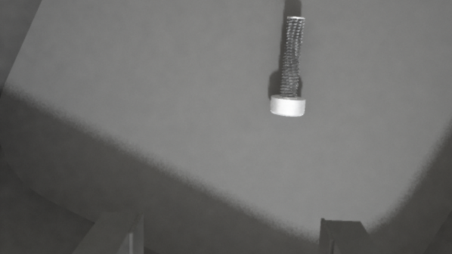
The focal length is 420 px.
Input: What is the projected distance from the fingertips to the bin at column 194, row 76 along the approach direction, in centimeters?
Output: 11.6 centimeters
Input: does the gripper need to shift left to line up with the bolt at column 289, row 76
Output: No
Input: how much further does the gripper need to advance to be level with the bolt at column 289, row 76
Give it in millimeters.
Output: 104 millimeters
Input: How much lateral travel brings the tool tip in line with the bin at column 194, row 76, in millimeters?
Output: Left by 23 millimeters
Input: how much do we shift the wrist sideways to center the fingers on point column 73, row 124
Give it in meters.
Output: Left by 0.093 meters
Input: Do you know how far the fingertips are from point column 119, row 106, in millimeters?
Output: 135 millimeters
